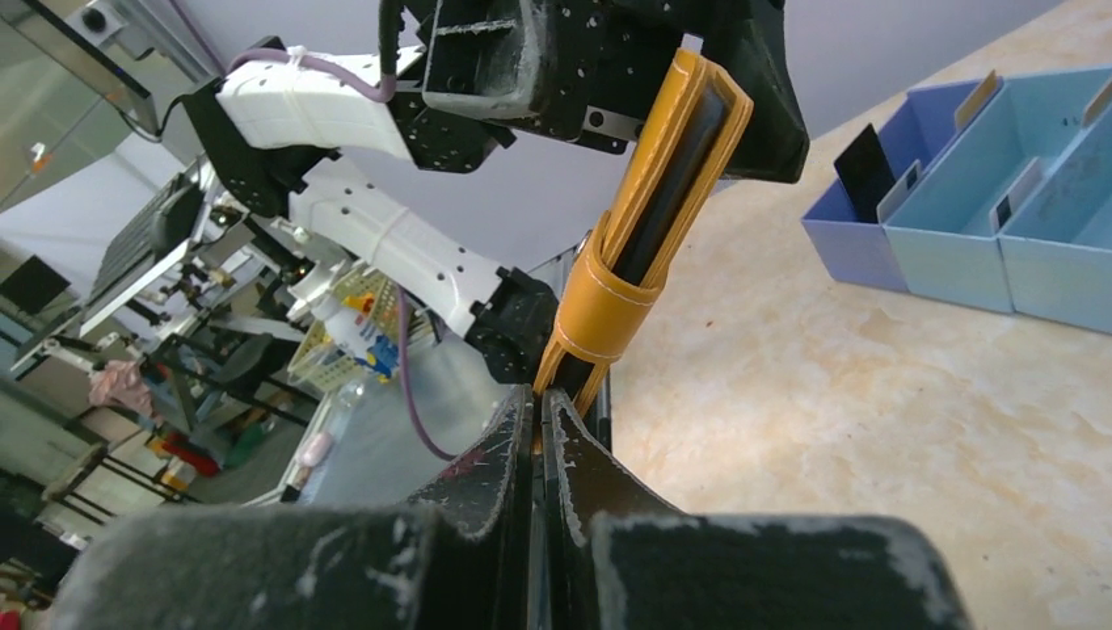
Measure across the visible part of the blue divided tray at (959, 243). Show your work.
Physical size: about 18.2 cm
Edge pixels: (935, 298), (1029, 74)
Size in the image = sqrt((1029 - 935)^2 + (298 - 74)^2) = 243 px
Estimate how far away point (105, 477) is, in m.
3.34
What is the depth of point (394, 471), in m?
0.71
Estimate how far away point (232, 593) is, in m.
0.03
